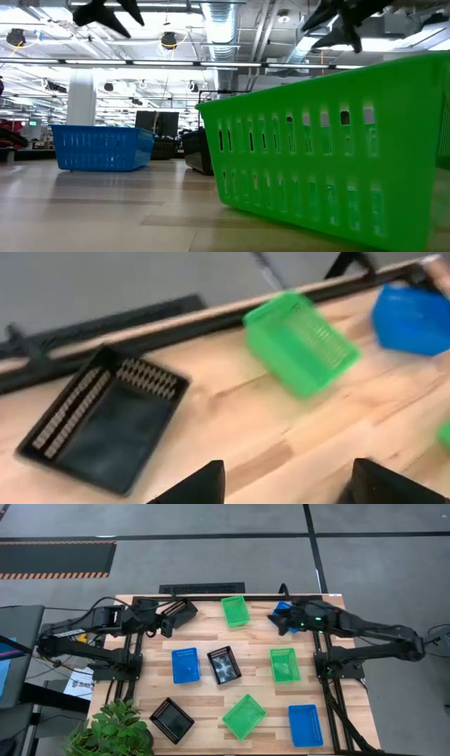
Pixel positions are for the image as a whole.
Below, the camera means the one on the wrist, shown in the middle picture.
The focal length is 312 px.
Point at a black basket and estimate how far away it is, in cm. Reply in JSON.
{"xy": [104, 422], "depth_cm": 37.4}
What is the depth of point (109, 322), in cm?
75.2
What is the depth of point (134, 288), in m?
1.507
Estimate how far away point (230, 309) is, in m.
0.491
